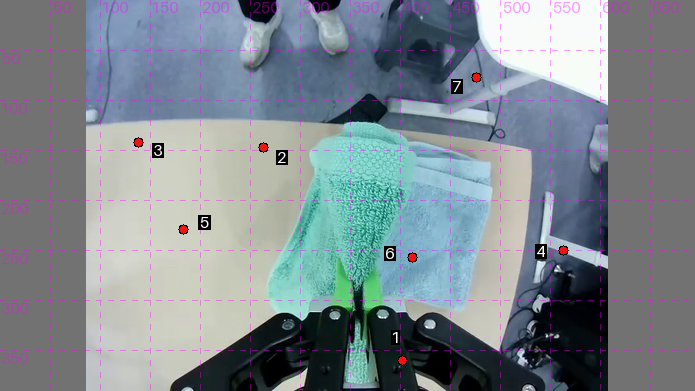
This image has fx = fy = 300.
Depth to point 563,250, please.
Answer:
around 117 centimetres
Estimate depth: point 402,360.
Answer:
around 8 centimetres
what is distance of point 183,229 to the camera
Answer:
around 33 centimetres
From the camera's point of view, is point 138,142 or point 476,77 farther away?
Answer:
point 476,77
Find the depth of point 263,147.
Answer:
around 33 centimetres
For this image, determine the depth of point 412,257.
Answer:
around 34 centimetres
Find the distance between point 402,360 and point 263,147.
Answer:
around 30 centimetres
